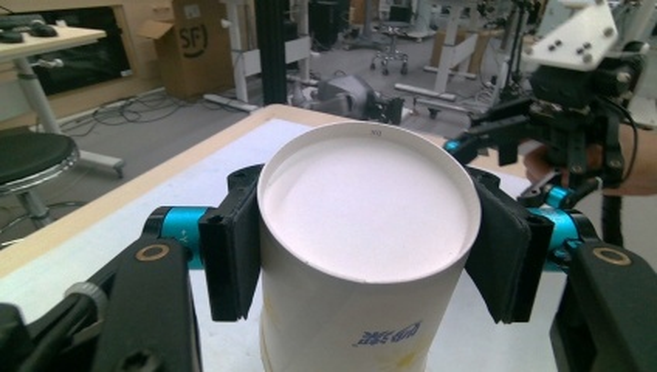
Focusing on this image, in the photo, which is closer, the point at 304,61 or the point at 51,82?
the point at 51,82

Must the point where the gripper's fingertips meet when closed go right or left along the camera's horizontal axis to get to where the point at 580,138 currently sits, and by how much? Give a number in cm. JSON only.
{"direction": "right", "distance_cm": 18.0}

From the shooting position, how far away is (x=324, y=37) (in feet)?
13.47

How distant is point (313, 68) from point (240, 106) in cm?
124.4

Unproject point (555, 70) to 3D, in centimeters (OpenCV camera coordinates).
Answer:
(17.2, -8.7, 25.3)

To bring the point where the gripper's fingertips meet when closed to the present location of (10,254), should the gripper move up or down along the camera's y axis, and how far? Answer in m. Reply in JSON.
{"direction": "down", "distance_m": 0.064}

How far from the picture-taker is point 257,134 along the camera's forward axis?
60.0 cm

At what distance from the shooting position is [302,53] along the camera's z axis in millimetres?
2622

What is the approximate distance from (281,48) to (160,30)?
1357mm

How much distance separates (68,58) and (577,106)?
2.76 m

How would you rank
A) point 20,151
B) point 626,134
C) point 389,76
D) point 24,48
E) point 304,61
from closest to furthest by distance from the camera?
point 626,134 → point 20,151 → point 24,48 → point 304,61 → point 389,76

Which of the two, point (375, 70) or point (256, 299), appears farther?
point (375, 70)

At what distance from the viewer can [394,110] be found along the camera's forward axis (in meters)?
1.99

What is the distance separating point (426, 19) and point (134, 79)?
406.2cm

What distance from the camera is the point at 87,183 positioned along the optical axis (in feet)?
5.15

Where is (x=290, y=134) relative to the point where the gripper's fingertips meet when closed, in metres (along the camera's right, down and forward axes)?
(-0.078, -0.100, 0.490)

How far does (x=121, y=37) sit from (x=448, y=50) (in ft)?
7.74

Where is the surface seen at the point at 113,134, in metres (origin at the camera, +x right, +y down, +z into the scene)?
(-1.302, -0.314, 2.024)

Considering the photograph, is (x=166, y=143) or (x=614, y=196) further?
(x=166, y=143)

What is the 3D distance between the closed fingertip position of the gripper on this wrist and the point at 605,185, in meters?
0.22

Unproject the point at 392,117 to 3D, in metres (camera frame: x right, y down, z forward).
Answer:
(0.382, -0.410, 2.007)

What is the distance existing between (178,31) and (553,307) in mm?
2547

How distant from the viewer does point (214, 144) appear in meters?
0.60

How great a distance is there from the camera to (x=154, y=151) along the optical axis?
1855 mm

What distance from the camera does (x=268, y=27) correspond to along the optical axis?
130.1cm

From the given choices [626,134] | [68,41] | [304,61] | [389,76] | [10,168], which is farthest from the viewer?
[389,76]

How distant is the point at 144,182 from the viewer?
498 millimetres
